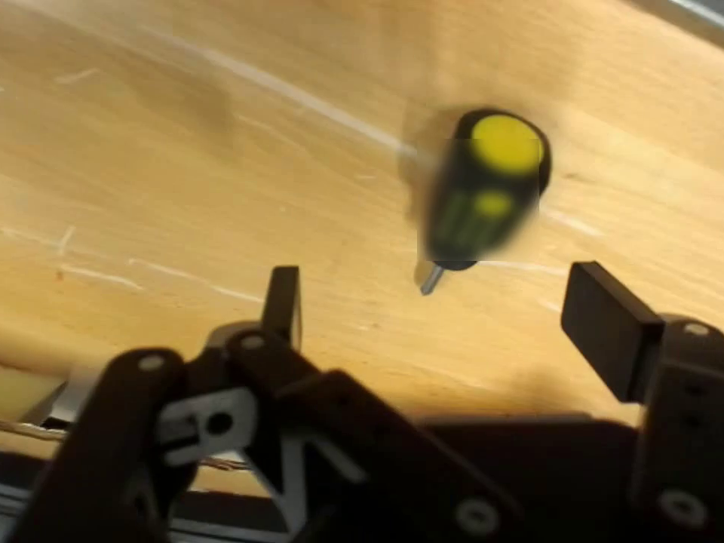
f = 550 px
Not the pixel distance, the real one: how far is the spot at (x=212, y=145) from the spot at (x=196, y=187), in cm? about 2.4 cm
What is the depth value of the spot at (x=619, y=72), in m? about 0.163 m
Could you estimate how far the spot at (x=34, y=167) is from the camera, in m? about 0.227 m
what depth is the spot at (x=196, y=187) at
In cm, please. about 22.1 cm
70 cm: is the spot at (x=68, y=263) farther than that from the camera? no
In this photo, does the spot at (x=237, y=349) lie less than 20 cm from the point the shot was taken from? yes
